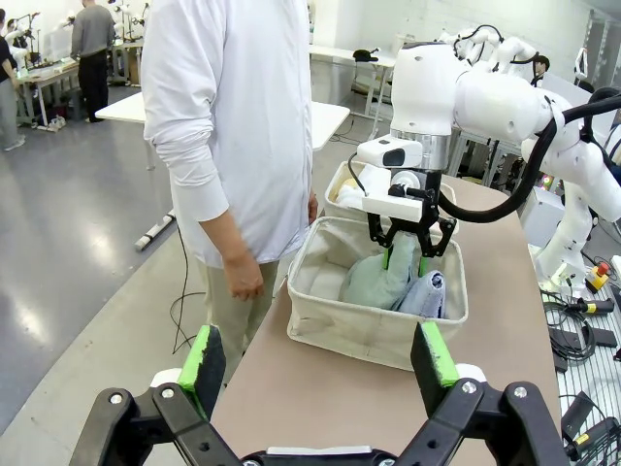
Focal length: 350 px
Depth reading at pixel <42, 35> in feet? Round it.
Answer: It's about 10 feet away.
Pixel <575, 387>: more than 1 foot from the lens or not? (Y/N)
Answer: Y
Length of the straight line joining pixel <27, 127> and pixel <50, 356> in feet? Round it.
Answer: ~13 feet
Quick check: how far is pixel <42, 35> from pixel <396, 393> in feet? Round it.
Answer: Best guess: 17 feet.
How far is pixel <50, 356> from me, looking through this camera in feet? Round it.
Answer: 4 feet from the camera.
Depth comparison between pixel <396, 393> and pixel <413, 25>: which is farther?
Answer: That would be pixel <413, 25>.
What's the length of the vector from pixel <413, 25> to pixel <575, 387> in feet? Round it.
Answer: Just about 14 feet.
